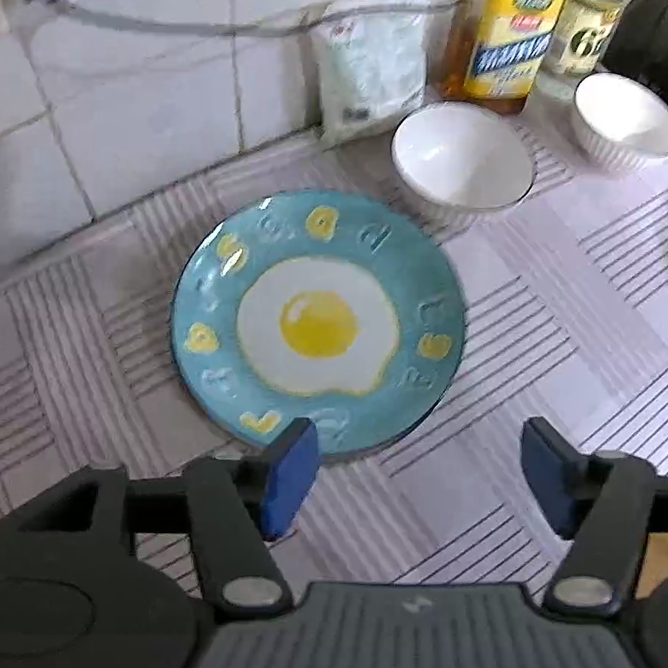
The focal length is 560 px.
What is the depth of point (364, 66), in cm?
43.5
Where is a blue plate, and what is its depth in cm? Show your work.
Pixel: (317, 304)
Edges: (173, 299), (462, 343)
Size in pixels = sqrt((462 - 173)^2 + (343 - 299)^2) = 292 px
Real size ≈ 20.3 cm
Depth = focal length * real size / size in pixels = 560 * 20.3 / 292 = 38.9 cm
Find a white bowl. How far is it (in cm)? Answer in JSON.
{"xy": [626, 127], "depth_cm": 56.3}
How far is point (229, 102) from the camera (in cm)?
44.3
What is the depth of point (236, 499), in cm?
8.4
